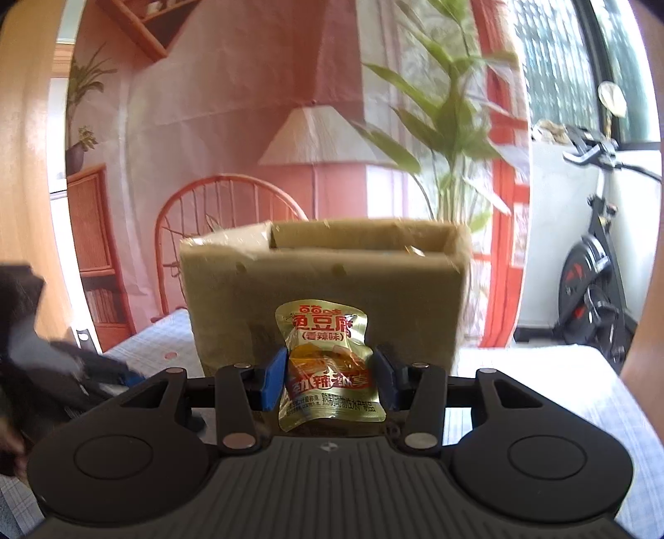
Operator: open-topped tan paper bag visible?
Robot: yes
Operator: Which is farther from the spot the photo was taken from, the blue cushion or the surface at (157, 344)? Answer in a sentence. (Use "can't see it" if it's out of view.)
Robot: can't see it
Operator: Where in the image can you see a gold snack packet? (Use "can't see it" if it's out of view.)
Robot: (330, 365)
